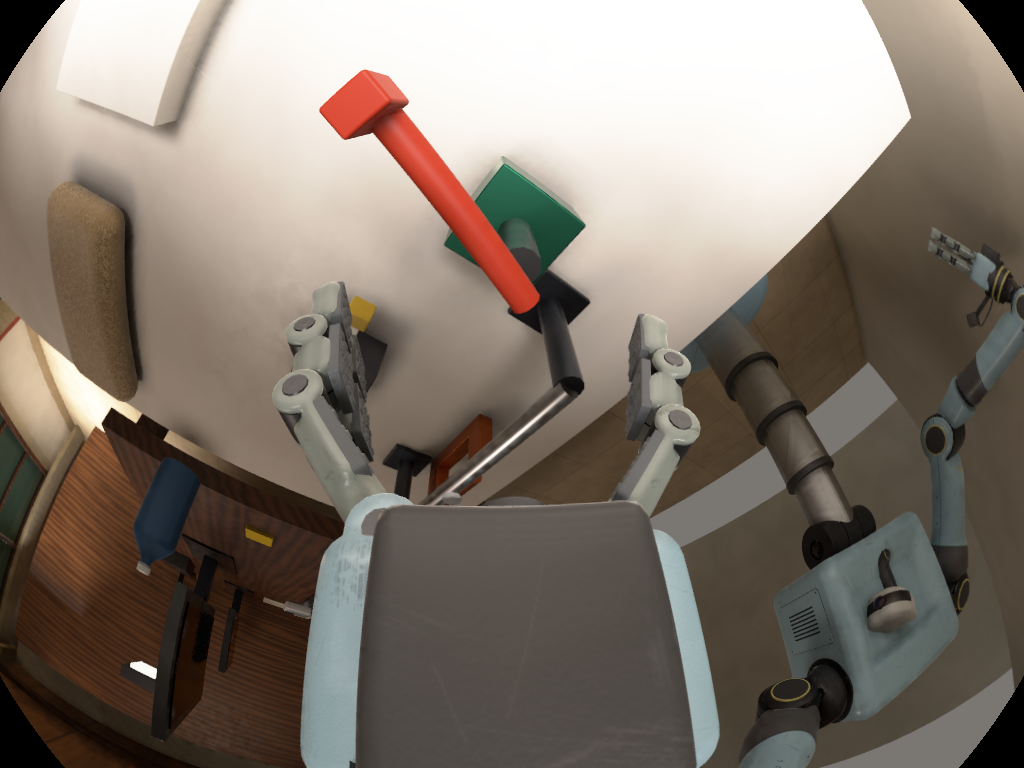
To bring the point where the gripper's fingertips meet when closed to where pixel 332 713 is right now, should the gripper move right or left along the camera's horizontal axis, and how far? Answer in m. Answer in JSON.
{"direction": "left", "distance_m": 0.018}

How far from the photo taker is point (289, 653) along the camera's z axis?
192.1 cm

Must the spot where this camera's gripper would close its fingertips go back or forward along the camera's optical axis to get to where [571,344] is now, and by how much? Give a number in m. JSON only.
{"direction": "forward", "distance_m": 0.190}

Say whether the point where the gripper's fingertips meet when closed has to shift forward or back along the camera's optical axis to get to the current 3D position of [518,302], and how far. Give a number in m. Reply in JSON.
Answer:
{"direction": "forward", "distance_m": 0.046}

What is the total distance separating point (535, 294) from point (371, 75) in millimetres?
138

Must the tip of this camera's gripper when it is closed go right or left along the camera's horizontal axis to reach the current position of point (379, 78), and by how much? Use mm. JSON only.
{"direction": "left", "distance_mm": 46}

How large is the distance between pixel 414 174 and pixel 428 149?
13 mm

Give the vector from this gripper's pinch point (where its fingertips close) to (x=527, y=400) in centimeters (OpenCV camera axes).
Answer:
(2.9, 4.8, 37.1)

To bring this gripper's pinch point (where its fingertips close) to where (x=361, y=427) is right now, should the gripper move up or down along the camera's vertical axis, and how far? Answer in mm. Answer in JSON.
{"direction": "down", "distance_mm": 38}

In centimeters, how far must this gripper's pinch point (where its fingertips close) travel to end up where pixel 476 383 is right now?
34.7

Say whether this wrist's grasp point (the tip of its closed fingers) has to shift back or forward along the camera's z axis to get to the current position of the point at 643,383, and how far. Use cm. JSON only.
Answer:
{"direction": "back", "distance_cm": 3.4}

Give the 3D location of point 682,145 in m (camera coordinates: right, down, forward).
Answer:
(0.172, -0.241, 0.274)

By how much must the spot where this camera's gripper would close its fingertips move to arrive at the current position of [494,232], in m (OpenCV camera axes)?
(-0.002, -0.052, 0.024)

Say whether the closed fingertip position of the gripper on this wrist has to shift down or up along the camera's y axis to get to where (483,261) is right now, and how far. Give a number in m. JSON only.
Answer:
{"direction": "up", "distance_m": 0.038}

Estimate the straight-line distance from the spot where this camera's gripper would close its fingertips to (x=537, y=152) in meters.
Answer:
0.243

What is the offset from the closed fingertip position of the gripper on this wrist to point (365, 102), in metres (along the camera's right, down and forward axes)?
(-0.049, -0.084, -0.045)

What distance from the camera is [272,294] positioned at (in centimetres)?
36.5

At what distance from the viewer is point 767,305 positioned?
125.6cm

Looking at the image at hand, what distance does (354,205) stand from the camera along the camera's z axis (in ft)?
1.009
